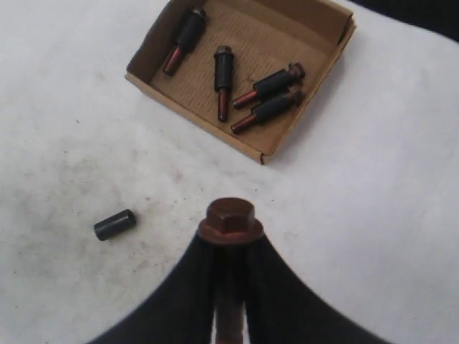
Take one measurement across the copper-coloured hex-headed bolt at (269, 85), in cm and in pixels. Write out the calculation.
Physical span ≈ 8.0 cm
Edges: (234, 105), (302, 68)
Span in pixels = √((302 - 234)² + (105 - 68)²) = 77 px
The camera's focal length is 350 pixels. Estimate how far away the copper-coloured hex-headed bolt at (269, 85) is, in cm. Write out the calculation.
Depth = focal length · physical span / span in pixels = 350 · 8.0 / 77 = 36.4 cm
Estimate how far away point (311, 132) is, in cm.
35.7
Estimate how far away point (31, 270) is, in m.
0.355
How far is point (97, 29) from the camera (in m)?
0.412
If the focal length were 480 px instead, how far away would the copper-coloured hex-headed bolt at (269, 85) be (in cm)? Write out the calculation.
Depth = focal length · physical span / span in pixels = 480 · 8.0 / 77 = 49.9 cm
